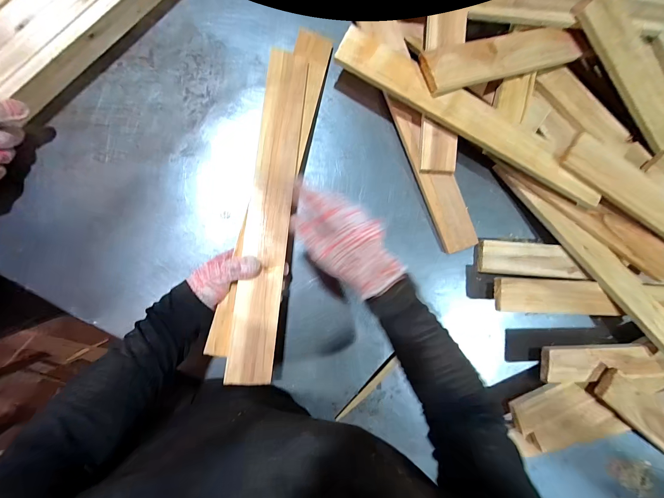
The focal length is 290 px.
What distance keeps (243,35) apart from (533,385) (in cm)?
80.4

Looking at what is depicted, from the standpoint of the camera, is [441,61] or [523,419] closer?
[441,61]

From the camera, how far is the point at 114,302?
17.28 inches

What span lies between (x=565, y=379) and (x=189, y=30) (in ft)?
2.90

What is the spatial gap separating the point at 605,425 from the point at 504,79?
693mm

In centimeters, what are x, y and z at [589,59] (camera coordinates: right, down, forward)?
(50.1, -37.0, 56.0)

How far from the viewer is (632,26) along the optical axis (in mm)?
470

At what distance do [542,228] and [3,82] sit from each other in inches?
34.44

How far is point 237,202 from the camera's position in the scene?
0.48 meters

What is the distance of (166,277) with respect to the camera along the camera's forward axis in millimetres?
453

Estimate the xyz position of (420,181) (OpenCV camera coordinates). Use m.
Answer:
(0.158, -0.121, 0.514)

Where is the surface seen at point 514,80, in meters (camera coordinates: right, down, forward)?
(0.318, -0.293, 0.500)

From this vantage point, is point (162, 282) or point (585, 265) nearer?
point (162, 282)

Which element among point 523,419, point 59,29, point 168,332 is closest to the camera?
point 168,332

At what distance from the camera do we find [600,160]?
0.54 metres

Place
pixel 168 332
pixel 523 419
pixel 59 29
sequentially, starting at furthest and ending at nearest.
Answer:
pixel 523 419
pixel 59 29
pixel 168 332

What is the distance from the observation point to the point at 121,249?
448 mm

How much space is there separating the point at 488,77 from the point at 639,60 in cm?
27.1

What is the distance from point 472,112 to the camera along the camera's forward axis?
461mm

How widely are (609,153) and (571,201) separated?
0.12 metres

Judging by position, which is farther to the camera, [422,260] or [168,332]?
[422,260]

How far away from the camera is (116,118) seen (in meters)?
0.45

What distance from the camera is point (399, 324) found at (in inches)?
12.98
